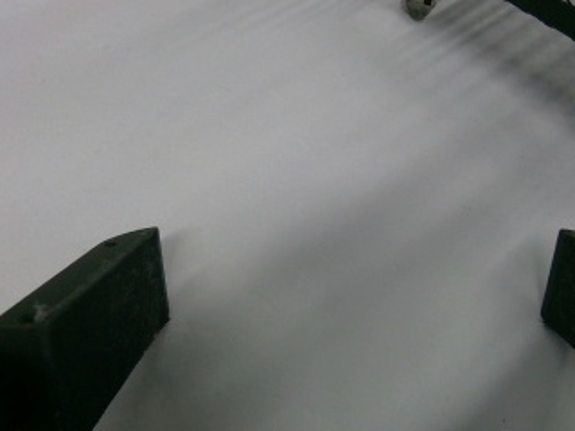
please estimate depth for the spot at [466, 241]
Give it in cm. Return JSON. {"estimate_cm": 11.7}
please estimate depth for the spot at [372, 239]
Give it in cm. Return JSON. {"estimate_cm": 11.9}
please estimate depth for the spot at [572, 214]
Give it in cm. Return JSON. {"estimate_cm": 12.0}
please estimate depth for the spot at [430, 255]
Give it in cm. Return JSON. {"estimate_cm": 11.6}
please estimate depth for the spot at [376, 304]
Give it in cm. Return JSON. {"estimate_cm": 11.0}
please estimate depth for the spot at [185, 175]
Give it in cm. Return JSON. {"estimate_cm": 13.3}
